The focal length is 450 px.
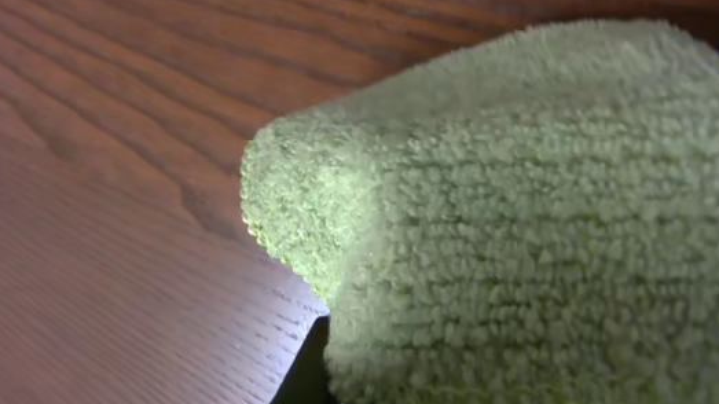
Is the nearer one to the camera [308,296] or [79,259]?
[308,296]

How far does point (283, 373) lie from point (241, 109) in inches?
3.54

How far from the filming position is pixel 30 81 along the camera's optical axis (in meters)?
0.19

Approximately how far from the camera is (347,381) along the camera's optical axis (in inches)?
2.69

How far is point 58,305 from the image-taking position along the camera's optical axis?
0.629 feet

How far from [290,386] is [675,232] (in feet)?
0.20

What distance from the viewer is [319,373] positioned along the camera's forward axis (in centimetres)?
7.2

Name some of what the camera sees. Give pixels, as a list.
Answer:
- cloth (546, 205)

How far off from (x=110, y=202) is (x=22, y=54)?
88 mm

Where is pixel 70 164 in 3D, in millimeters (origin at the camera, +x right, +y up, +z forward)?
(-124, 16, 184)

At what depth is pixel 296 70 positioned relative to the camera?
0.14 m

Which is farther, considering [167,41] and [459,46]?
[167,41]

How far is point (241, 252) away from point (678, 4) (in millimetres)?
139

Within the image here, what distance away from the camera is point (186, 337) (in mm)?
164

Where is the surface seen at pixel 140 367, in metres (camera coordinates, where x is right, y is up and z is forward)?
(-0.087, -0.066, 0.174)

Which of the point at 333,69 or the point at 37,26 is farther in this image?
the point at 37,26

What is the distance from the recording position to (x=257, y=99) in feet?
0.48

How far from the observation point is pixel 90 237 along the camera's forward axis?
18.2cm
